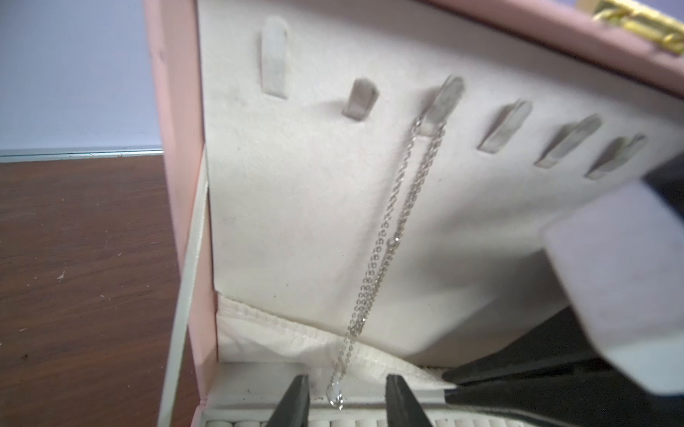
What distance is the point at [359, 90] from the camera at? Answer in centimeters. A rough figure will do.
7 centimeters
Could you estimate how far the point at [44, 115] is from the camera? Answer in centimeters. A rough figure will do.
32 centimeters
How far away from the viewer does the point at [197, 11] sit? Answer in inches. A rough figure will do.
2 inches
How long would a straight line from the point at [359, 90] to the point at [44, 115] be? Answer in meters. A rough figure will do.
0.46 meters
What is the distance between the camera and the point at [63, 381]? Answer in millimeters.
172 millimeters
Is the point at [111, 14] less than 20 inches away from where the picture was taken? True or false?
True
